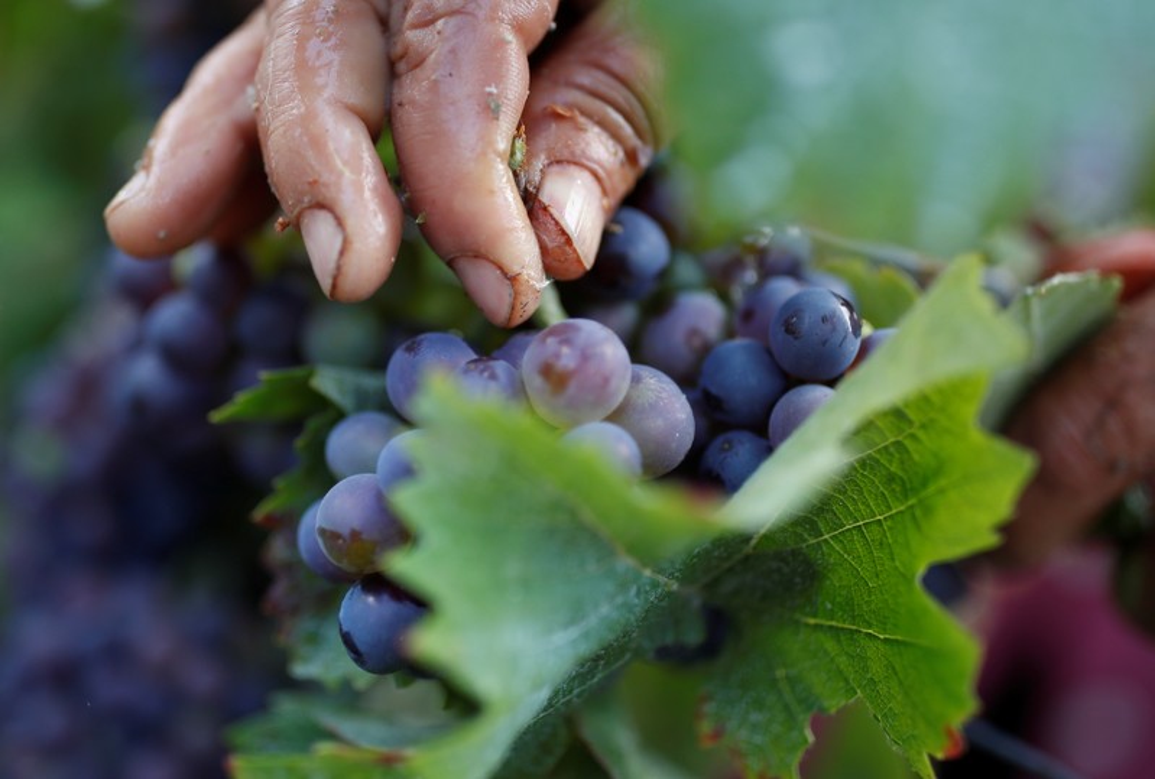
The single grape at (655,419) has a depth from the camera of 0.210 metres.
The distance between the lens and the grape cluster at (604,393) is 0.205 metres.
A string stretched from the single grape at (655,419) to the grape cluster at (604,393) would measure 0.009 metres.
